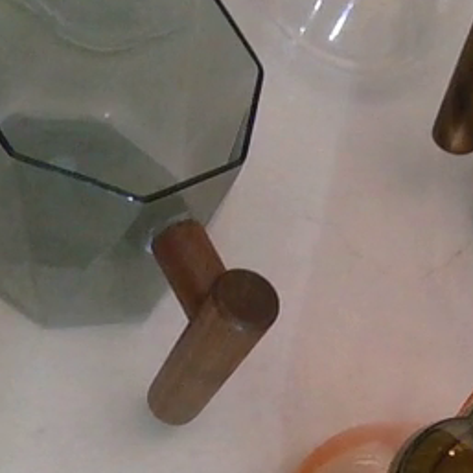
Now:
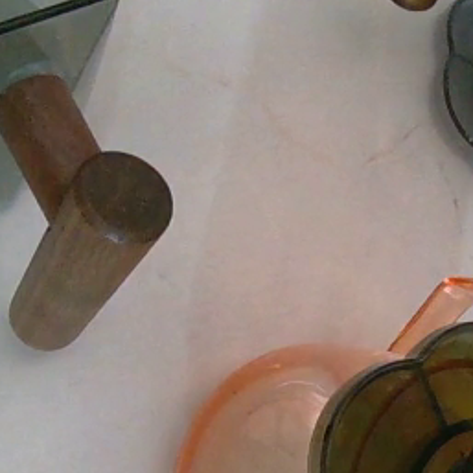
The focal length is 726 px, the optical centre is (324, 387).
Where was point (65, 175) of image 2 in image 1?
[203, 287]
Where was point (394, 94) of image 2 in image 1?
[447, 220]
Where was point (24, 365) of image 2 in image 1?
[157, 439]
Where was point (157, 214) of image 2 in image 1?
[269, 310]
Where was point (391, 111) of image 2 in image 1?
[445, 233]
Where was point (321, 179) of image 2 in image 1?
[388, 290]
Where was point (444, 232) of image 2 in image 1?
out of view
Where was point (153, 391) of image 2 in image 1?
[255, 462]
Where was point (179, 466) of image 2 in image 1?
out of view
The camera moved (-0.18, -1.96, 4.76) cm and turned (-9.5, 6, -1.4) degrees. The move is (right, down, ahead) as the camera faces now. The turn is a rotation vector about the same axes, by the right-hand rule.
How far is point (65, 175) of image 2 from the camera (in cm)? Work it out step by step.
Match in image 1: (203, 287)
Lens distortion: small
With the camera's turn undone = (203, 287) rotated by (9.5, -6, 1.4) degrees = (121, 152)
Shift in x = 121 - 65 = 56 px
Pixels from centre = 121 - 324 = -203 px
Depth = (focal length · move right - pixels from centre · move ahead) / shift = (726 · (-0.18) - (-203) · 4.76) / 56 = (-130.68 - (-966.28)) / 56 = 835.6 / 56 = 14.9 cm
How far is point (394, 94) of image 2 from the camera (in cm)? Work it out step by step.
Match in image 1: (447, 220)
Lens distortion: small
With the camera's turn undone = (447, 220) rotated by (9.5, -6, 1.4) degrees = (380, 92)
Shift in x = 380 - 394 = -14 px
Pixels from centre = 380 - 324 = 56 px
Depth = (focal length · move right - pixels from centre · move ahead) / shift = (726 · (-0.18) - 56 · 4.76) / (-14) = (-130.68 - 266.56) / (-14) = -397.24 / (-14) = 28.4 cm
